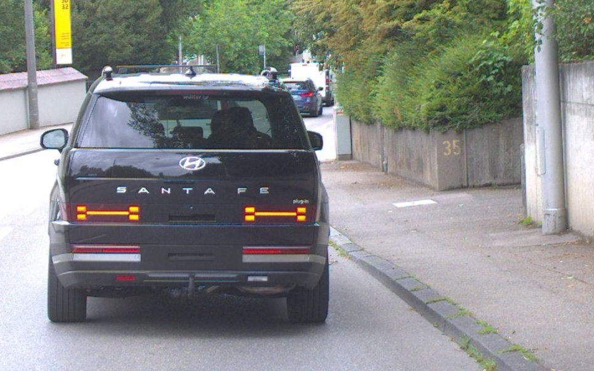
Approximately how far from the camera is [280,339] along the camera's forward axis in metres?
14.6

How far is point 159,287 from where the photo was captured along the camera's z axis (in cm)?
1320

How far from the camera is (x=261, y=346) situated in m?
13.4

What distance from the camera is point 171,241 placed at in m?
13.1

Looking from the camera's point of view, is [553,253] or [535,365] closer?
[535,365]

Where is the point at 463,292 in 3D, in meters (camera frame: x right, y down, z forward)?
(1.30, 0.83, 16.72)

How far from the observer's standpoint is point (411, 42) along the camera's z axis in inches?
1256

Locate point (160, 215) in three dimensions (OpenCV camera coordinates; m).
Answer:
(-0.84, 0.18, 13.09)

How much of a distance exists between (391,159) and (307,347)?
81.2ft

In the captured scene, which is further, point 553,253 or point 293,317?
point 553,253

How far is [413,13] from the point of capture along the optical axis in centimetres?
3139

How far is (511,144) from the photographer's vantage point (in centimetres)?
2878

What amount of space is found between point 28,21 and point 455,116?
46.3 m

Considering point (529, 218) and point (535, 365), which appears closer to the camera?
point (535, 365)

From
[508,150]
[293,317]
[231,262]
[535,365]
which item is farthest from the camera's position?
[508,150]

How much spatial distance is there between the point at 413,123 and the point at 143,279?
19.2m

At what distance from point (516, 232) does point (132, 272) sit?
10712mm

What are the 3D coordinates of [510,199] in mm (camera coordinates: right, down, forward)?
(2860, 184, 28726)

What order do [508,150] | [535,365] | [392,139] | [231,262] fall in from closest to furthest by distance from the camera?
[535,365] < [231,262] < [508,150] < [392,139]

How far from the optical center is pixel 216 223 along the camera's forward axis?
520 inches

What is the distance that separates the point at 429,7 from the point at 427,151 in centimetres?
242

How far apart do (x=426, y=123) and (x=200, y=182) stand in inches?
696

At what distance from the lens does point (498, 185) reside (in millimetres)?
28816
